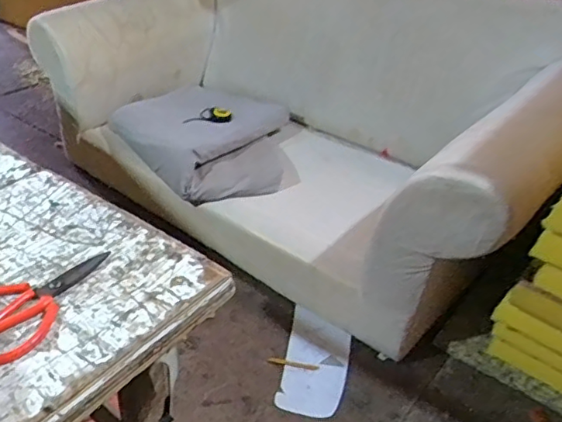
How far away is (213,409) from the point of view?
1.304 metres

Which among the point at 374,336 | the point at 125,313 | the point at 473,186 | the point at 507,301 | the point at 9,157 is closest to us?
the point at 125,313

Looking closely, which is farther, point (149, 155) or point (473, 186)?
point (149, 155)

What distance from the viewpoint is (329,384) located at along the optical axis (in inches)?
55.02

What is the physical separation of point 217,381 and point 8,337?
3.007ft

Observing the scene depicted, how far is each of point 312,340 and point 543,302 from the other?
1.842 feet

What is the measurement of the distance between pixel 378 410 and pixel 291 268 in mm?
418

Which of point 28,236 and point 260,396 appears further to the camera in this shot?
point 260,396

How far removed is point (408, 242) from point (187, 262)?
0.783 metres

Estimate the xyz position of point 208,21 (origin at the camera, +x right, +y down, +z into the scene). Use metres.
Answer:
(-0.294, -0.755, 2.227)

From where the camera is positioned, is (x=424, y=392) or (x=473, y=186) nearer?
(x=473, y=186)

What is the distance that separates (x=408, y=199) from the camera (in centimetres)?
128.5

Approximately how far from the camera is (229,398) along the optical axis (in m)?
1.335

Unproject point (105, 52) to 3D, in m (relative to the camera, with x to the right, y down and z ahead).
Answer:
(-0.598, -0.541, 1.841)

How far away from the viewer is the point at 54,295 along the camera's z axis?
1.856 feet

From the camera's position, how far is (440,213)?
1.252m

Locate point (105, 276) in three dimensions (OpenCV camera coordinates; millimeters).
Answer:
(-198, 74, 604)

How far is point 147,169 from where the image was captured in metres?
1.780

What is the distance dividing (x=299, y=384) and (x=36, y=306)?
0.957 metres

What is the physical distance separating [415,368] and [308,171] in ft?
2.329

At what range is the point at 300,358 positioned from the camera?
1460mm

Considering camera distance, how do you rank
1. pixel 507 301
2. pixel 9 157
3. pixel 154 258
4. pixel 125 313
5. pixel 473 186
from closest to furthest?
1. pixel 125 313
2. pixel 154 258
3. pixel 9 157
4. pixel 473 186
5. pixel 507 301

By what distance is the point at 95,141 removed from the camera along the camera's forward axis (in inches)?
75.43
